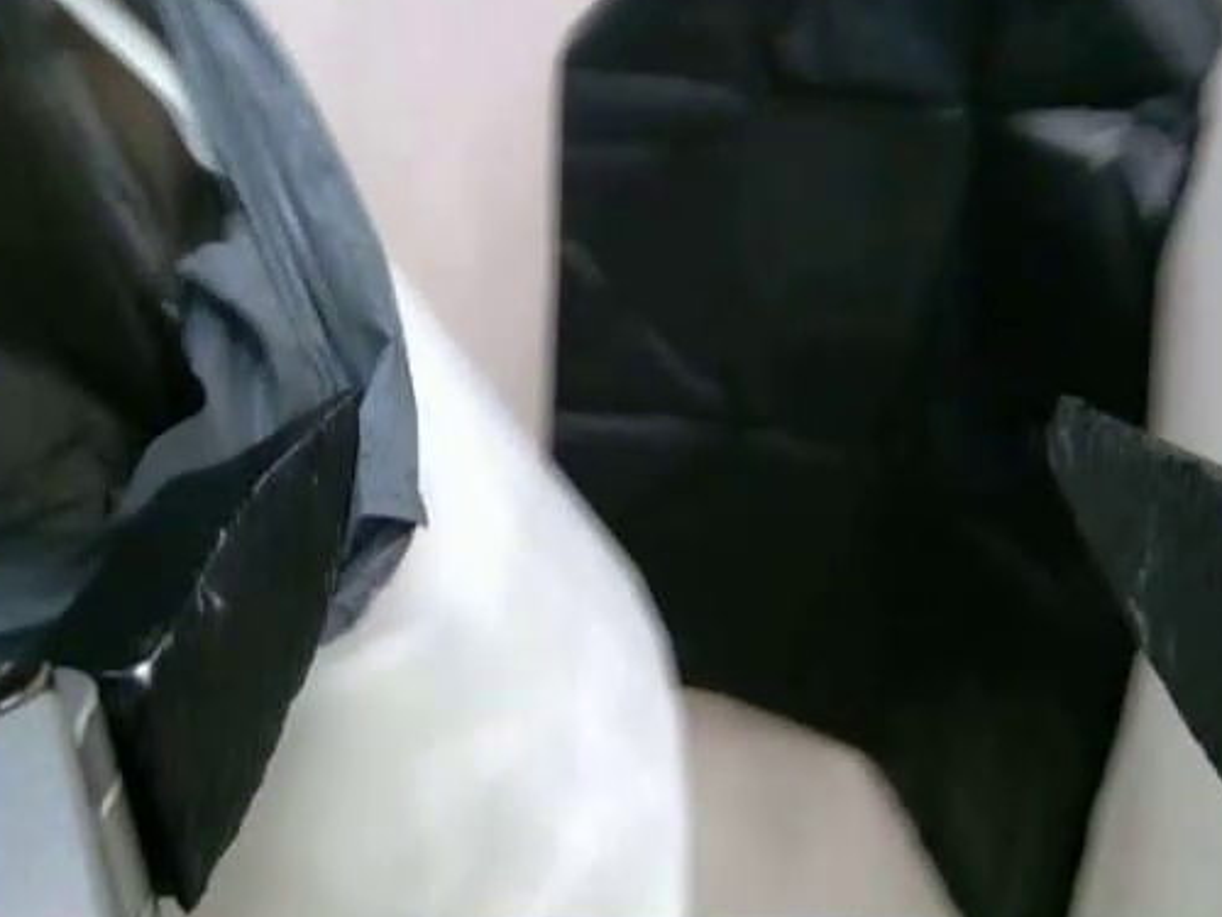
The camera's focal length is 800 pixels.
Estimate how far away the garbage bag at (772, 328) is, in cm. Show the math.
Physical size ≈ 24.1 cm
Edge pixels: (560, 297), (1145, 385)
Size in pixels = √((1145 − 560)² + (385 − 297)²) = 592 px
Depth = focal length × physical size ÷ size in pixels = 800 × 24.1 ÷ 592 = 32.6 cm
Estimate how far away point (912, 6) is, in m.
0.33
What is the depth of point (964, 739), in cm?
31.4
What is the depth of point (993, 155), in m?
0.30
